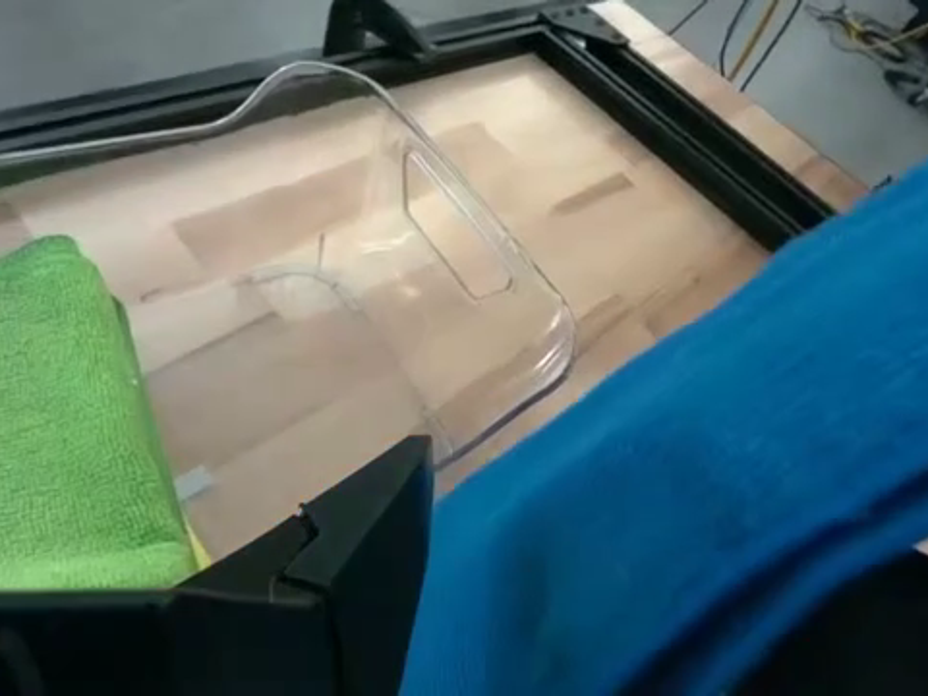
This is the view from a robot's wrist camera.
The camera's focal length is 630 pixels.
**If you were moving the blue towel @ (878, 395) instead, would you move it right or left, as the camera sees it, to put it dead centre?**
left

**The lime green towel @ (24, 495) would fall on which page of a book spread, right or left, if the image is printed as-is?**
left

